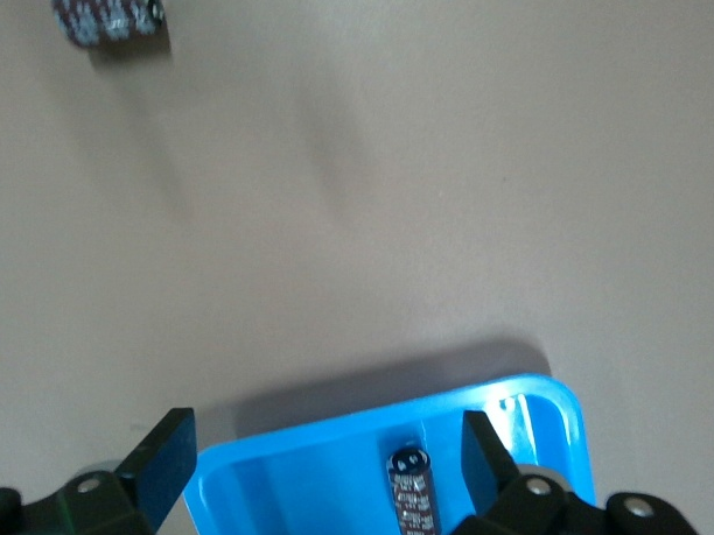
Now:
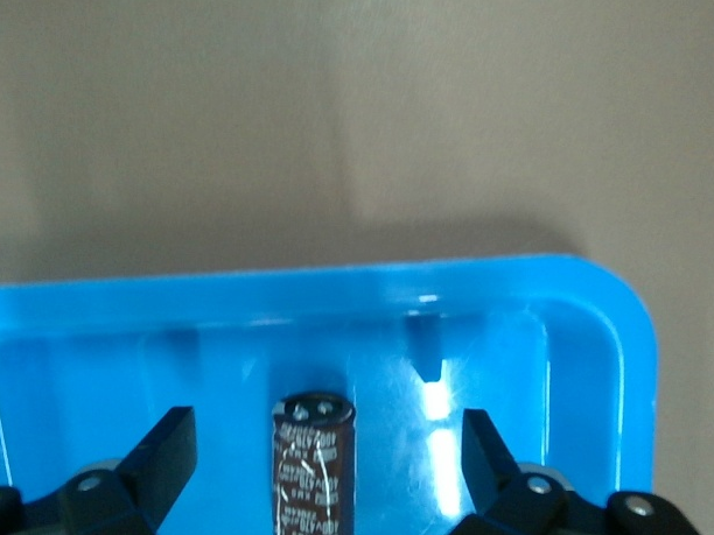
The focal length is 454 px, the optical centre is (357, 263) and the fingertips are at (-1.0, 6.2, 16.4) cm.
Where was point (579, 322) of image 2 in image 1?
[540, 403]
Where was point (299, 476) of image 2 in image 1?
[407, 498]
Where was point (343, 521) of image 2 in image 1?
[434, 515]
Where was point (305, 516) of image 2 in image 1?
[414, 516]
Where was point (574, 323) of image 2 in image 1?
[538, 404]
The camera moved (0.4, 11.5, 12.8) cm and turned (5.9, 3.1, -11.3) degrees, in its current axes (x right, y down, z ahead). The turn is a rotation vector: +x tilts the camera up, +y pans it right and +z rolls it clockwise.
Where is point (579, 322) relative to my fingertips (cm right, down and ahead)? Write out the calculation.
Same point in image 1: (540, 403)
Lens distortion: small
Without the rotation = (540, 403) rotated by (-5.9, -3.1, 11.3) degrees = (483, 485)
Disparity in y = 485 − 322 = 163 px
Pixels from centre = 485 − 263 = 222 px
Depth = (focal length × move down − pixels from centre × move ahead) ÷ disparity = (454 × 11.5 − 222 × 12.8) ÷ 163 = (5221 − 2841.6) ÷ 163 = 2379.4 ÷ 163 = 14.6 cm
Right of the camera = (x − centre x) × depth ÷ focal length = (579 − 357) × 14.6 ÷ 454 = 7.1 cm
Down from the camera = (y − centre y) × depth ÷ focal length = (322 − 263) × 14.6 ÷ 454 = 1.9 cm
Offset = (right, down, depth) − fingertips = (7.1, 1.9, 14.6) − (-1.0, 6.2, 16.4) = (8.1, -4.3, -1.8) cm
Between the fingers? no
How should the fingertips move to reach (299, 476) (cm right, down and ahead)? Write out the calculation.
Same point in image 1: (407, 498)
Lens distortion: small
Without the rotation = (407, 498) rotated by (-5.9, -3.1, 11.3) degrees = (330, 563)
Disparity in y = 563 − 476 = 87 px
Pixels from centre = 563 − 263 = 300 px
Depth = (focal length × move down − pixels from centre × move ahead) ÷ disparity = (454 × 11.5 − 300 × 12.8) ÷ 87 = (5221 − 3840) ÷ 87 = 1381 ÷ 87 = 15.9 cm
Right of the camera = (x − centre x) × depth ÷ focal length = (299 − 357) × 15.9 ÷ 454 = -2.0 cm
Down from the camera = (y − centre y) × depth ÷ focal length = (476 − 263) × 15.9 ÷ 454 = 7.5 cm
Offset = (right, down, depth) − fingertips = (-2.0, 7.5, 15.9) − (-1.0, 6.2, 16.4) = (-1.0, 1.3, -0.5) cm
Between the fingers? maybe
